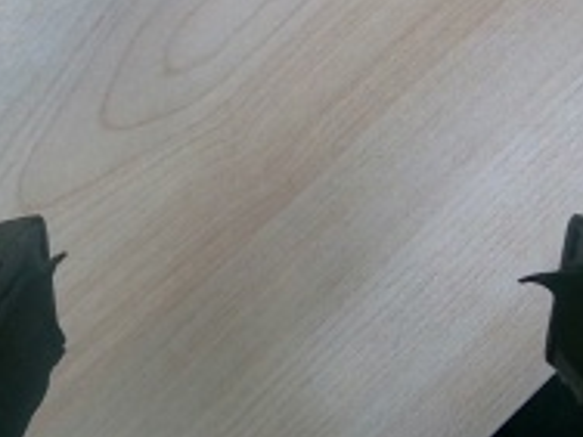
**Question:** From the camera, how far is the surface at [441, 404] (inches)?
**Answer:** Looks like 7.1 inches.

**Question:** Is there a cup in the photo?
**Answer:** No, there isn't.

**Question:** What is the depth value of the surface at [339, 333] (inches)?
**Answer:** It's 7.0 inches away.

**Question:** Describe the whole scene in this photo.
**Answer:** The view looks onto a pale surface with a wood-grain pattern running diagonally across it. Dark gripper fingers reach in from the left and right edges, and no objects are lying on the surface between them. A small black area shows in the bottom right corner.

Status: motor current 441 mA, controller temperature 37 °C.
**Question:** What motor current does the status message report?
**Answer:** The reported motor current is 441 mA.

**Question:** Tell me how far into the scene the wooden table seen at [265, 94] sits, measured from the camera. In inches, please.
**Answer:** 7.0 inches from the camera.

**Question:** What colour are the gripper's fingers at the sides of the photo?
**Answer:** Black or very dark grey.

